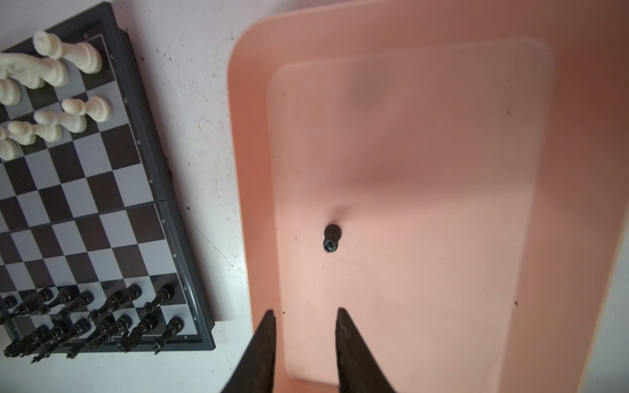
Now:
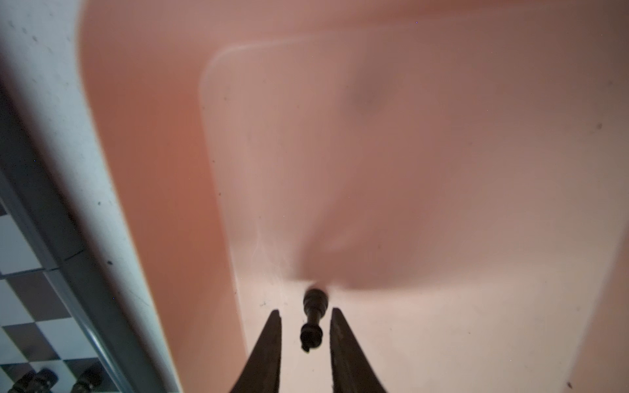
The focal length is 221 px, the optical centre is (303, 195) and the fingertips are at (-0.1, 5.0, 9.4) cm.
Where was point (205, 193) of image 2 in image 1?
[265, 153]
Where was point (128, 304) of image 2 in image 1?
[195, 241]
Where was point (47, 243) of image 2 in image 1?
[163, 181]
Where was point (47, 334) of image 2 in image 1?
[143, 255]
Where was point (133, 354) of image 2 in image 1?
[197, 277]
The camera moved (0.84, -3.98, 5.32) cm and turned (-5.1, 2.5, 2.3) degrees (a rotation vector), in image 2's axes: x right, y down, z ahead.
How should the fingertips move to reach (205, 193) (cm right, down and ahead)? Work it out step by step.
In image 1: (265, 153)
Lens distortion: small
With the camera's turn undone = (265, 153) rotated by (5.1, -2.5, -2.3) degrees = (252, 134)
Parallax in y = 134 - 193 = -59 px
Pixels from centre = 134 - 195 = -61 px
Depth = (focal length * move down - pixels from centre * move ahead) / parallax = (221 * (-3.98) - (-61) * 5.32) / (-59) = (-879.58 - (-324.52)) / (-59) = -555.06 / (-59) = 9.4 cm
Right of the camera = (x - centre x) * depth / focal length = (205 - 303) * 9.4 / 221 = -4.2 cm
Down from the camera = (y - centre y) * depth / focal length = (193 - 195) * 9.4 / 221 = -0.1 cm
Offset = (right, down, depth) - fingertips = (-4.2, -0.1, 9.4) - (-0.1, 5.0, 9.4) = (-4.1, -5.1, 0.0) cm
Between the fingers? no
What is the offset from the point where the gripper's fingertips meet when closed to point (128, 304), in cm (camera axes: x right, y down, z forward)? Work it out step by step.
In image 1: (195, 241)
Lens distortion: small
With the camera's turn undone = (195, 241) rotated by (5.1, -2.5, -2.3) degrees = (186, 226)
Parallax in y = 226 - 304 = -78 px
Pixels from centre = 226 - 195 = 31 px
Depth = (focal length * move down - pixels from centre * move ahead) / parallax = (221 * (-3.98) - 31 * 5.32) / (-78) = (-879.58 - 164.92) / (-78) = -1044.5 / (-78) = 13.4 cm
Right of the camera ~ -10.6 cm
Down from the camera ~ 6.1 cm
Offset = (right, down, depth) - fingertips = (-10.6, 6.1, 13.4) - (-0.1, 5.0, 9.4) = (-10.5, 1.1, 4.0) cm
Between the fingers? no
